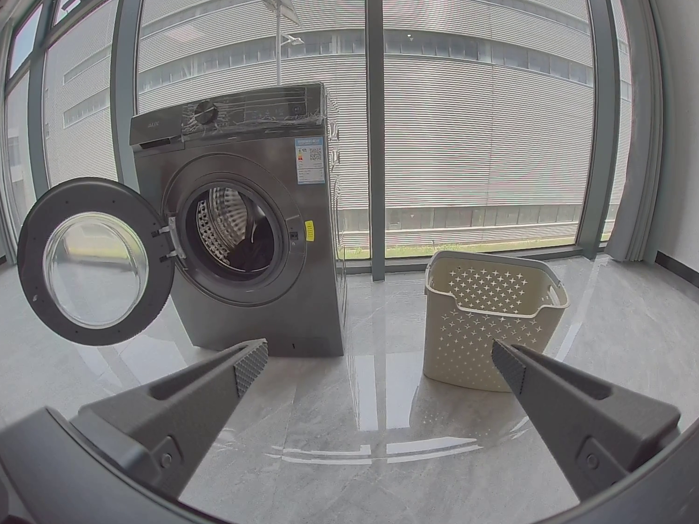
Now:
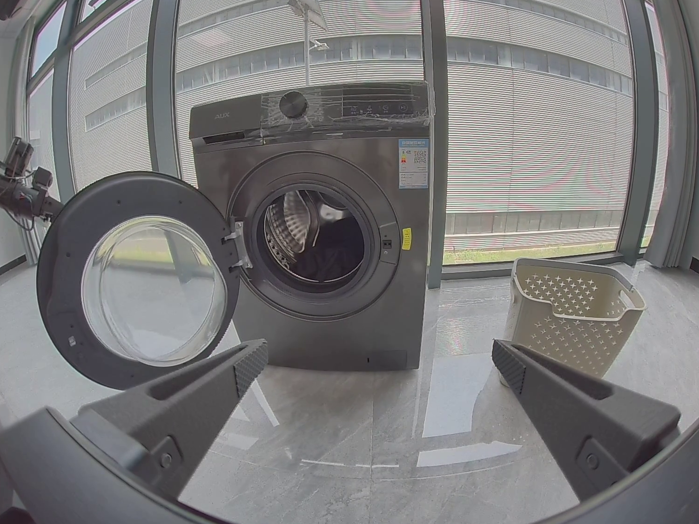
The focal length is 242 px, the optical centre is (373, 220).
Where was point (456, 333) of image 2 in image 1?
[390, 323]
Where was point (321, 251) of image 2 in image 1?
[252, 243]
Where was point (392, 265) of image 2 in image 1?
[301, 255]
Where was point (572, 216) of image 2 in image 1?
[524, 209]
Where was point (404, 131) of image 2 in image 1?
[297, 130]
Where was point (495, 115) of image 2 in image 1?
[437, 109]
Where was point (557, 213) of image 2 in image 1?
[507, 206]
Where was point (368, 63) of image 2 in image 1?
[312, 61]
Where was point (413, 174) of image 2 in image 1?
[310, 170]
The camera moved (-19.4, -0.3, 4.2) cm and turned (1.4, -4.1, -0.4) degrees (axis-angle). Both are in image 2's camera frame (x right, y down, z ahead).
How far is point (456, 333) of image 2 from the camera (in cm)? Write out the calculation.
Same point in image 1: (390, 323)
Lens distortion: too large to triangulate
Depth by eye ≈ 86.7 cm
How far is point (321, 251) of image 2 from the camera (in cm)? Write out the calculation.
Same point in image 1: (252, 243)
Lens distortion: too large to triangulate
Depth by eye ≈ 70.4 cm
